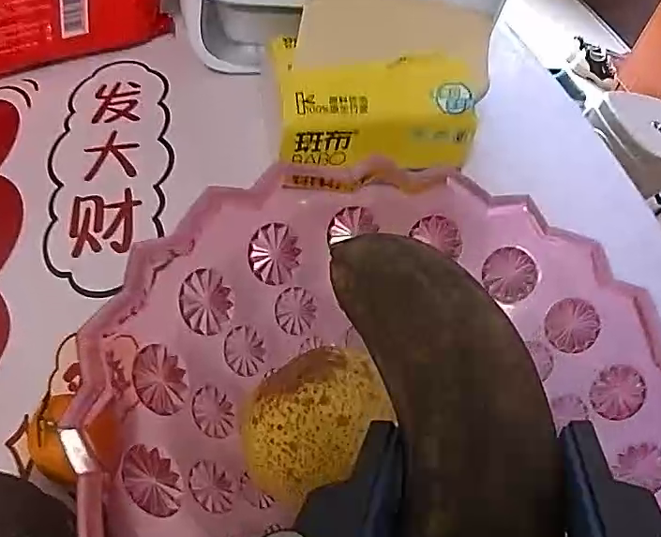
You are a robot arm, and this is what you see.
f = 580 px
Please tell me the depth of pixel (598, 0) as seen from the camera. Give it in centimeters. 258.5 centimeters
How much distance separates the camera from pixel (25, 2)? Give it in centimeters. 36.1 centimeters
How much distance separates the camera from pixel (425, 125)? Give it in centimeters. 36.2 centimeters
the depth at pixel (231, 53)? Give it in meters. 0.425 meters
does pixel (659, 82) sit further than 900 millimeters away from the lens yes
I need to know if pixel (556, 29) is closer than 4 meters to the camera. yes
